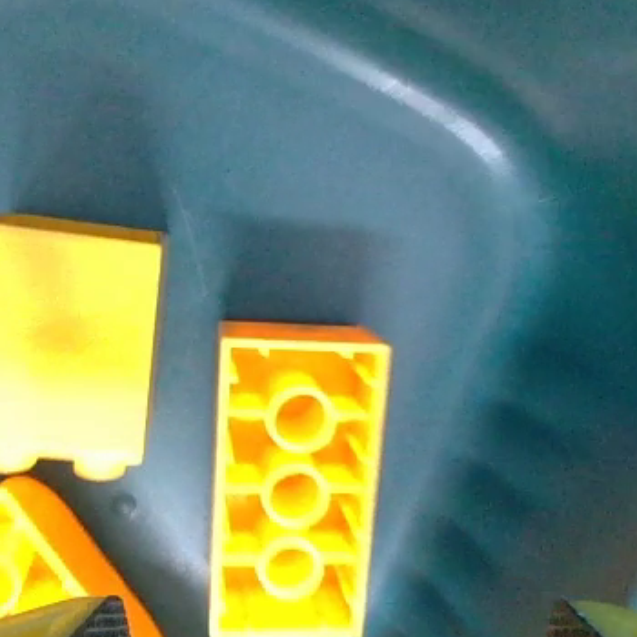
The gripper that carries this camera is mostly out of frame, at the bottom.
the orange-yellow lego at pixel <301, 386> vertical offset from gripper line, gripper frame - up: 0.9 cm
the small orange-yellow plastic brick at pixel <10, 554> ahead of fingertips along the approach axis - 3.7 cm
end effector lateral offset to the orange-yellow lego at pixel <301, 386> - left: 0.7 cm
